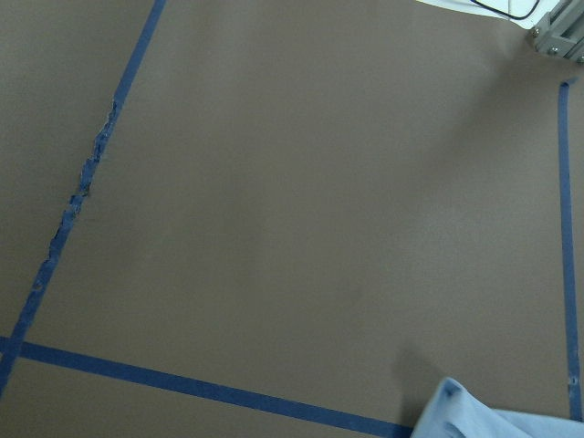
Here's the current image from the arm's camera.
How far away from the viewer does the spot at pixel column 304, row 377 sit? 0.298 m
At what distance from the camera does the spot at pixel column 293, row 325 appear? 0.310 m
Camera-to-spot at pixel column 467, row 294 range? 0.334 m
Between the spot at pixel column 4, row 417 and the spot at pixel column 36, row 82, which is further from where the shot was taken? the spot at pixel column 36, row 82
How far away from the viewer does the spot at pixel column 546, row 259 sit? 0.354 m
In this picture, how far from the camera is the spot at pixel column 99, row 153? 0.338 m
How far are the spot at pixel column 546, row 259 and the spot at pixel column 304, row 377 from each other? 0.225 m
